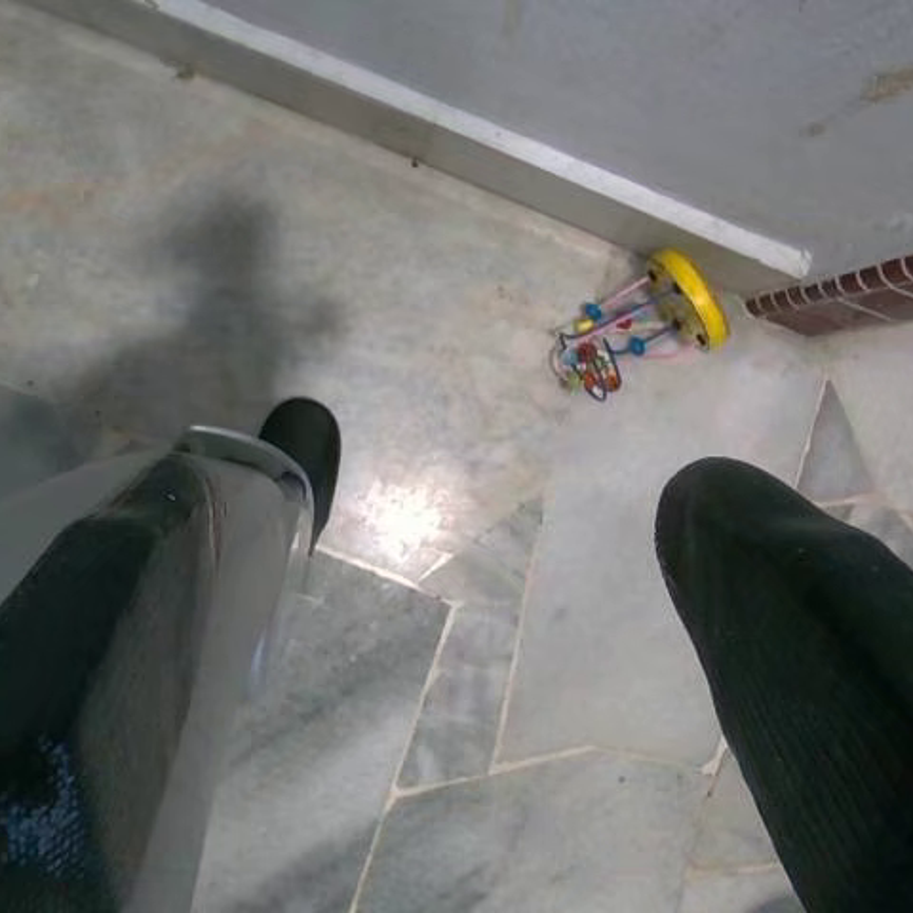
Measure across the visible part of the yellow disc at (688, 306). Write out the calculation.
True size ≈ 8.4 cm
Endpoints: (655, 253), (714, 349)
Size in the image = sqrt((714 - 655)^2 + (349 - 253)^2) = 113 px
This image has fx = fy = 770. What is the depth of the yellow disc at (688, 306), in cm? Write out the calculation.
Depth = focal length * true size / size in the image = 770 * 8.4 / 113 = 57.2 cm
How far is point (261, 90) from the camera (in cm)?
59.8
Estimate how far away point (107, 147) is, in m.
0.61
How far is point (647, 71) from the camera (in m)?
0.40
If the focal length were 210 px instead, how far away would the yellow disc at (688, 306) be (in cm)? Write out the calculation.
Depth = focal length * true size / size in the image = 210 * 8.4 / 113 = 15.6 cm
